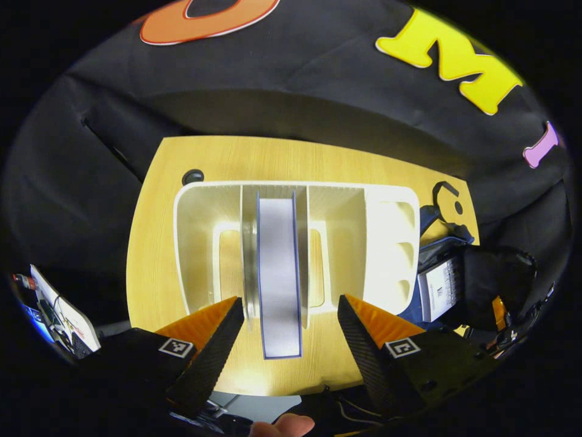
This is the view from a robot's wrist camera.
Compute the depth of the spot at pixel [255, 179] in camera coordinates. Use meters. 0.418m
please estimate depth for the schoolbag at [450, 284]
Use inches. 13.8in
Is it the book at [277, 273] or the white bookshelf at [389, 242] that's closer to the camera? The book
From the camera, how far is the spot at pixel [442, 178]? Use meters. 0.522m
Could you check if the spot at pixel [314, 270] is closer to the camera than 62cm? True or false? True
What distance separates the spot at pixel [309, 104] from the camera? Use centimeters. 33.0cm
